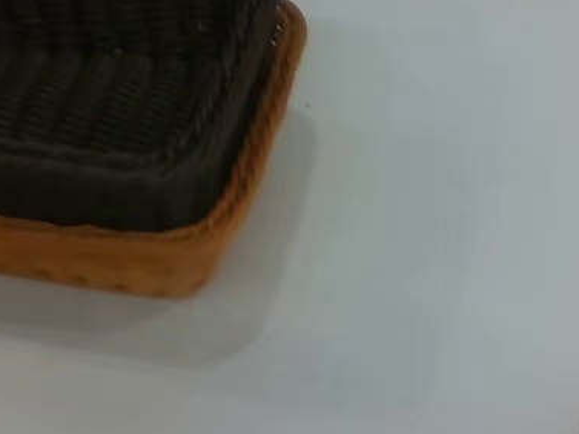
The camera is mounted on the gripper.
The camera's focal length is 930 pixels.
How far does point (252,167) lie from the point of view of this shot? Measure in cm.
I'd say 46.9cm.

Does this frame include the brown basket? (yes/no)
yes

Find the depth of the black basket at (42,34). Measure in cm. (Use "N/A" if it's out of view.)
It's about 61.2cm away.

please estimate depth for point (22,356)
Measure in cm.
It's roughly 49.1cm from the lens.

